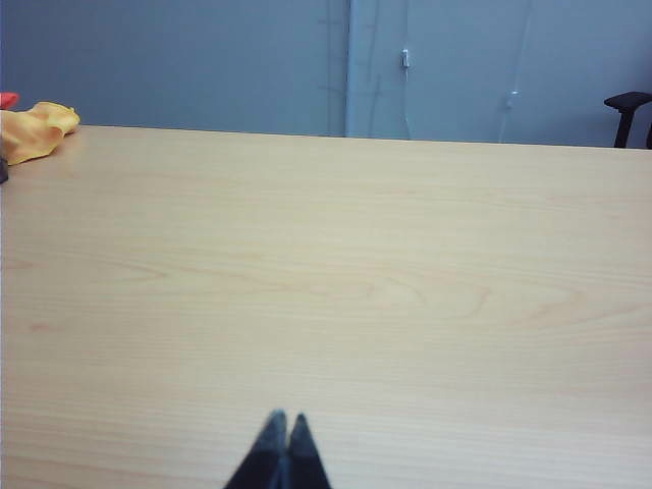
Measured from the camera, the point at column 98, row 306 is 14.0 inches away.
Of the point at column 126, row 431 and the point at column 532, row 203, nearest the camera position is the point at column 126, row 431.
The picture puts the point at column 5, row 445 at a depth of 9.9 inches.
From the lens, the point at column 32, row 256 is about 16.2 inches away.
